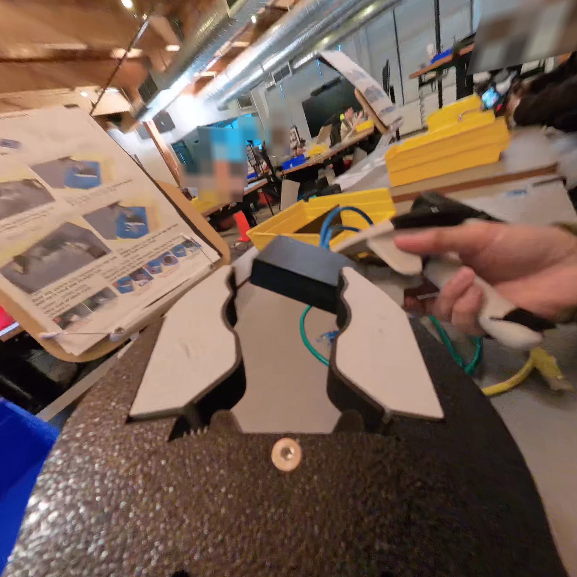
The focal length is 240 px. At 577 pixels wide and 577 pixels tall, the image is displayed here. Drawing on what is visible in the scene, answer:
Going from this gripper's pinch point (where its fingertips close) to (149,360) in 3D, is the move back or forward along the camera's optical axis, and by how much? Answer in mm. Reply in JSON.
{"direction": "back", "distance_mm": 70}

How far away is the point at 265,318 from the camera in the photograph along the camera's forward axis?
0.451m

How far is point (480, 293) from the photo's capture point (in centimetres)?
17.5

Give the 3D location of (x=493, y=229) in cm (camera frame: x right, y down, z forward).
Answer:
(15.2, -4.4, 18.0)

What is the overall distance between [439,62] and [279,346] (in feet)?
9.552

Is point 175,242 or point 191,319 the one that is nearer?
point 191,319

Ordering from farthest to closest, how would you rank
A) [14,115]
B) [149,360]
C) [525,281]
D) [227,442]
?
1. [14,115]
2. [525,281]
3. [149,360]
4. [227,442]

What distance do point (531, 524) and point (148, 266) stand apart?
0.504 m

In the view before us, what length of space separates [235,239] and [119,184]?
3722 millimetres

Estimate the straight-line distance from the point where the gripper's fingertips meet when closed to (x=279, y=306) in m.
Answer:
0.330

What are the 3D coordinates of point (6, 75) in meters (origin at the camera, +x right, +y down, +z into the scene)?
(-4.168, -3.139, 3.573)

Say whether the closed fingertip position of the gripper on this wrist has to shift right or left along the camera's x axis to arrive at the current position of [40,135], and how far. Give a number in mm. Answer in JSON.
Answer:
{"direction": "left", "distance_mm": 453}

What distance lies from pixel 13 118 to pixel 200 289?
646mm

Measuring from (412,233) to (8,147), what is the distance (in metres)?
0.646

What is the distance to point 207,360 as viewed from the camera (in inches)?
2.89

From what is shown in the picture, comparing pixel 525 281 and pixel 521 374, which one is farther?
pixel 521 374

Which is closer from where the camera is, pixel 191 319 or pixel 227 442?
pixel 227 442

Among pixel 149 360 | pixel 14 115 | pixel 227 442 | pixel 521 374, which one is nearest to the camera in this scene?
pixel 227 442

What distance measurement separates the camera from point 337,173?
4.275 meters

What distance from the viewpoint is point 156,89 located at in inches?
173.78

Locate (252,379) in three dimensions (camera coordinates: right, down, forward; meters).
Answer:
(-0.050, 0.126, 0.336)

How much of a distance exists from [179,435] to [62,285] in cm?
44.8

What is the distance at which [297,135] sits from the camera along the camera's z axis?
4.080 m

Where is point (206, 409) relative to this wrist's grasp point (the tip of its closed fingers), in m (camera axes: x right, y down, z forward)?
(-0.021, 0.043, -0.078)

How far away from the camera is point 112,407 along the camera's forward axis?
0.200ft

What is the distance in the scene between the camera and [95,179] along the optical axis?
451 mm

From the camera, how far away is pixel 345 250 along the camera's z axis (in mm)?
218
